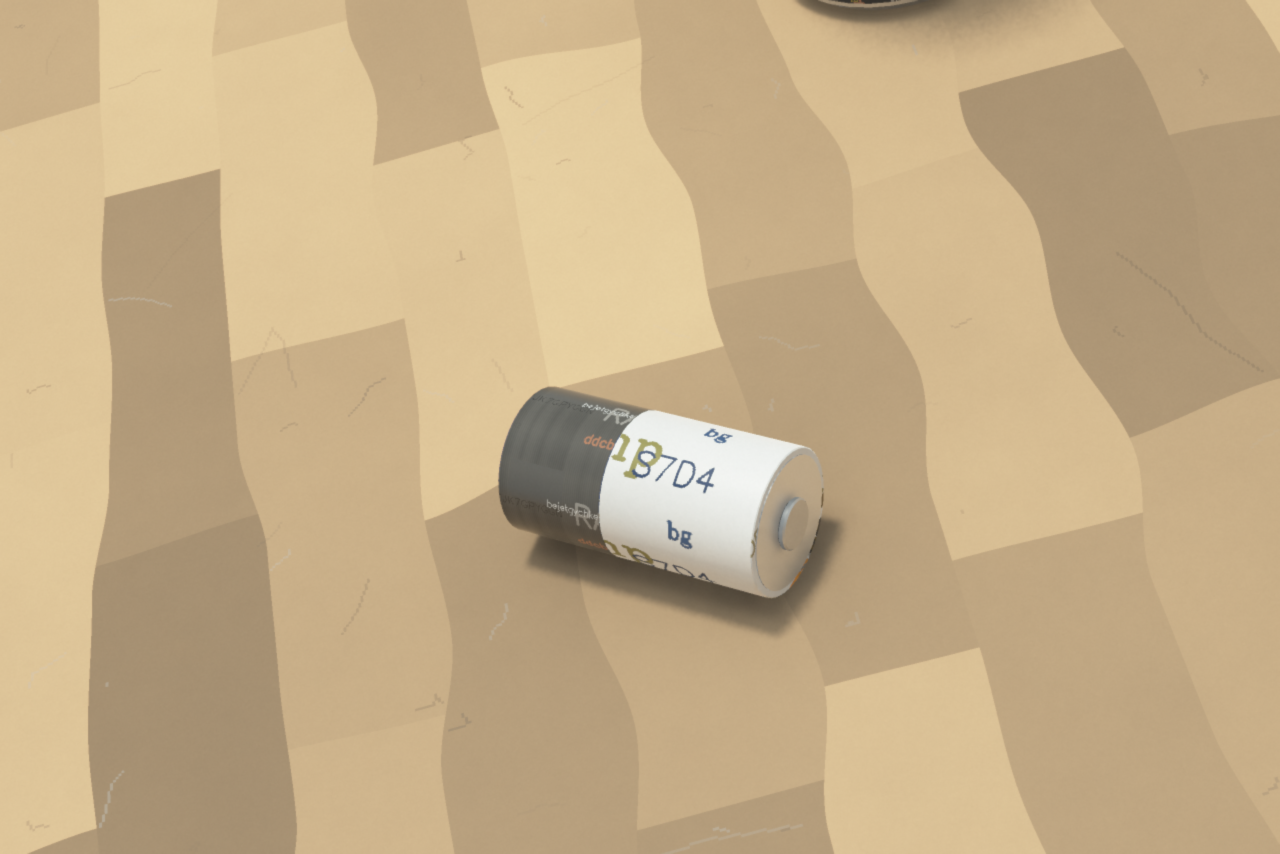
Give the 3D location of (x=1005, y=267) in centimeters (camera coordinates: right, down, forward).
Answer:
(6.8, -3.0, 47.2)

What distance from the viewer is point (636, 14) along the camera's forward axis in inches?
21.62

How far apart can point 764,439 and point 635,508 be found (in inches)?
0.96

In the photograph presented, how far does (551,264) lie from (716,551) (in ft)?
0.337

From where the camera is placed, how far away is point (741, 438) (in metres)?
0.424

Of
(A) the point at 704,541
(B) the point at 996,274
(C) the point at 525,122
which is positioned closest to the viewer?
(A) the point at 704,541

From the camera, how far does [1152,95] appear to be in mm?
495

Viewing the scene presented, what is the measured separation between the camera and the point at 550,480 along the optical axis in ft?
1.415

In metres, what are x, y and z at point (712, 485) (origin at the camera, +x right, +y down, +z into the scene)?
(0.012, 0.010, 0.417)

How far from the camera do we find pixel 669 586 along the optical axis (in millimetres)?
438

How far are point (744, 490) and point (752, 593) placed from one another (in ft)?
0.065

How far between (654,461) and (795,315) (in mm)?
65

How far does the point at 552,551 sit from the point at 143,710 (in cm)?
7.7

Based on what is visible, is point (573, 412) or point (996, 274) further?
point (996, 274)

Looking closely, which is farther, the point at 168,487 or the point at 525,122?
the point at 525,122

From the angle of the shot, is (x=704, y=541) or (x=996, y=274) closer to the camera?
(x=704, y=541)

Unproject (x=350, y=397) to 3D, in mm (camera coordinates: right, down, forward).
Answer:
(-56, -6, 488)

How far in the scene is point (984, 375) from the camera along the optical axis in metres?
0.455

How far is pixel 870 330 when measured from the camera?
1.538 feet

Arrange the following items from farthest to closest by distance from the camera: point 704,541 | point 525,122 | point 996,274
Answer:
point 525,122 > point 996,274 > point 704,541

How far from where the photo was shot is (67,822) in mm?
433

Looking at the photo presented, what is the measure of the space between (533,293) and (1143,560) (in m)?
0.138

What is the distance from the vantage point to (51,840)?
0.431 metres
